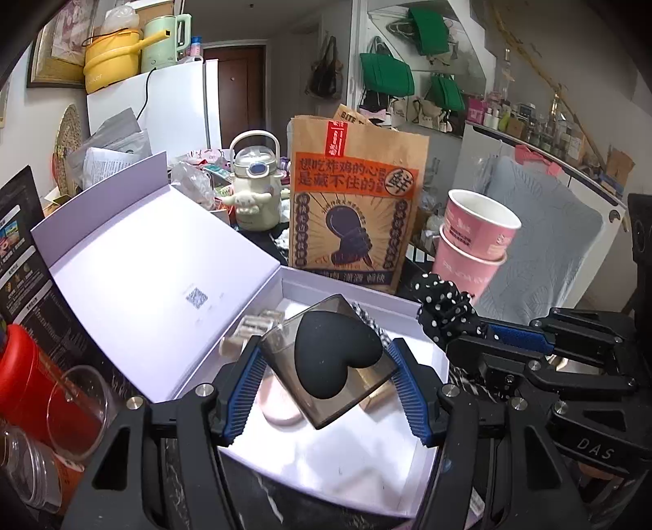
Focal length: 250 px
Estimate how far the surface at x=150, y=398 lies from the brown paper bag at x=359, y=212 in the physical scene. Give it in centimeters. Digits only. 28.9
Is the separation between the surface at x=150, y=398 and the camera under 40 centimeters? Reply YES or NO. YES
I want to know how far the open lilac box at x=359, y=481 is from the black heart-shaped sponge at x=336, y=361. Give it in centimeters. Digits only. 18.2
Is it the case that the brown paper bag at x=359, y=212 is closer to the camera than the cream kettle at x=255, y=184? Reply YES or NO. YES
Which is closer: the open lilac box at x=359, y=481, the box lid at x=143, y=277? open lilac box
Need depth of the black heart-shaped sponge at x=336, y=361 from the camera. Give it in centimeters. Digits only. 8.6
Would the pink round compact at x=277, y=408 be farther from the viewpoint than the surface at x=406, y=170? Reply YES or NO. NO
